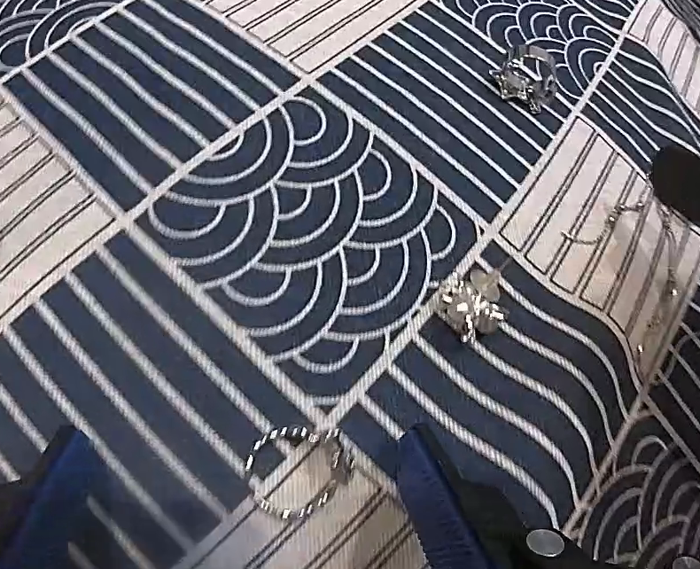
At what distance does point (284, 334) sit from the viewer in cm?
13.2

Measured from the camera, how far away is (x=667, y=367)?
156mm

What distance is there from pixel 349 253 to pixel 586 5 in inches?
7.60

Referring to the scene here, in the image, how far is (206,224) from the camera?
0.456 ft

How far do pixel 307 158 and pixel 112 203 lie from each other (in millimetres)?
57

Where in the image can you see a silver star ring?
[527,74]

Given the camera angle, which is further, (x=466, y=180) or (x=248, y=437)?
(x=466, y=180)

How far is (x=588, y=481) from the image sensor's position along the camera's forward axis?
0.446 feet

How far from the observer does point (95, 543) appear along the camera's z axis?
103 millimetres

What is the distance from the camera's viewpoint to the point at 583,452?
13.8 centimetres

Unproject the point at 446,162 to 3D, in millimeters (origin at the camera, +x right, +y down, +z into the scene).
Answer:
(31, -37, 165)

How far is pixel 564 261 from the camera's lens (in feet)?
0.527

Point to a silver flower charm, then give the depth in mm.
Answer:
[474,309], 141 mm

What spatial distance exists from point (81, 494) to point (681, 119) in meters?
0.263

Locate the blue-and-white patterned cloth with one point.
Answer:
[80, 203]

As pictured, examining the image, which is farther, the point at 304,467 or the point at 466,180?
the point at 466,180

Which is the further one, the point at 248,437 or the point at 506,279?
the point at 506,279

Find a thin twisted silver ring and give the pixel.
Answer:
[299, 473]

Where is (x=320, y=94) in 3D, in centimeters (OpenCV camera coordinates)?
(-0.8, -6.0, 16.5)

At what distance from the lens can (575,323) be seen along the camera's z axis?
153 millimetres

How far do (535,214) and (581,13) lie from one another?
0.132 m
